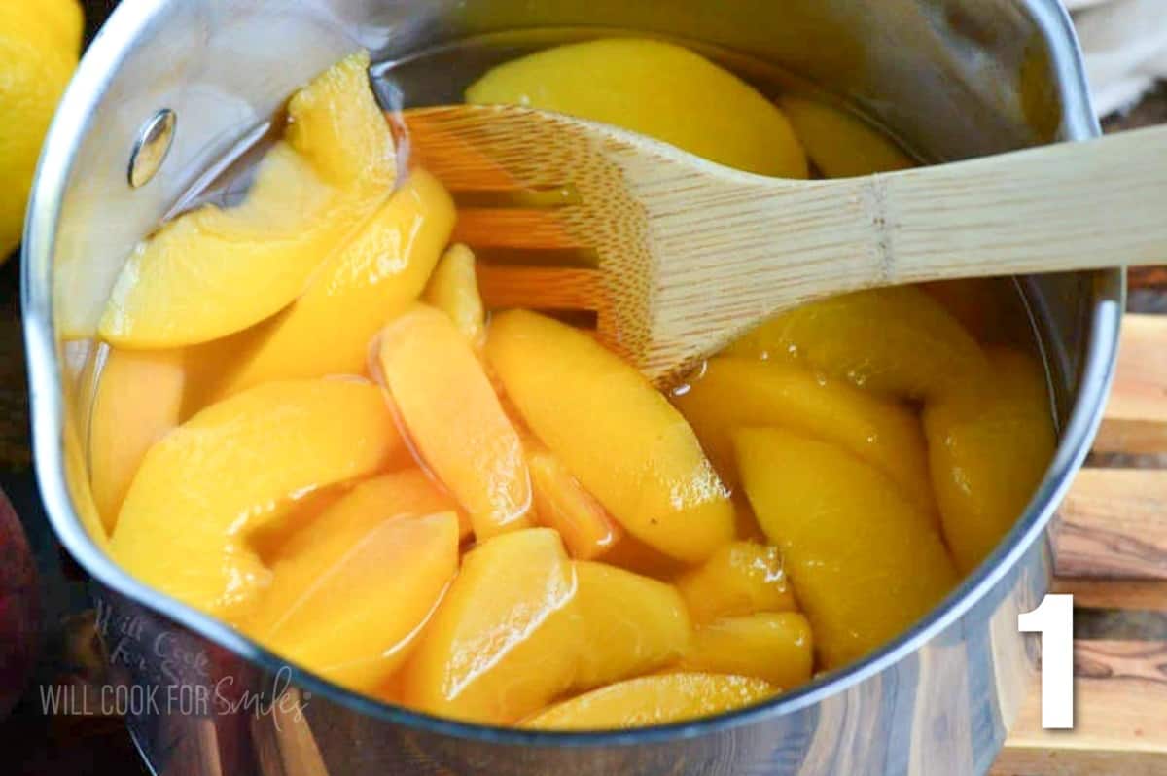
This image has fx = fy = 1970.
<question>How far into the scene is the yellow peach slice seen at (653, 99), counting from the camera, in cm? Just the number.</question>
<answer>36.1</answer>
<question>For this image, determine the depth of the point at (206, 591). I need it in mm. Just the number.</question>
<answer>300</answer>
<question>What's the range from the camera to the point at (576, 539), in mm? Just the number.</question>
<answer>319</answer>
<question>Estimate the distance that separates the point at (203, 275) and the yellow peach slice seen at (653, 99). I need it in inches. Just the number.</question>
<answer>3.5</answer>
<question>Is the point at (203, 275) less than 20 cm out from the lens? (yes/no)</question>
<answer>no</answer>
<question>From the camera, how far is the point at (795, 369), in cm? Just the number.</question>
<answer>33.4</answer>
